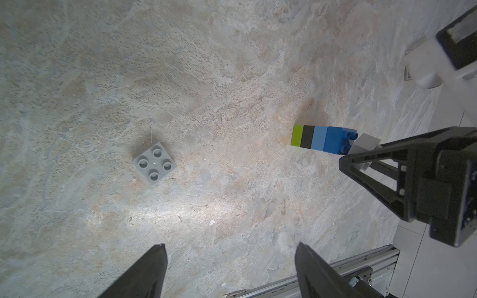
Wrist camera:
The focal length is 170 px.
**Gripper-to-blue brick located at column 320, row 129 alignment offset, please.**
Right by 0.124 m / up by 0.015 m.

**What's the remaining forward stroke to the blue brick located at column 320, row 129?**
0.160 m.

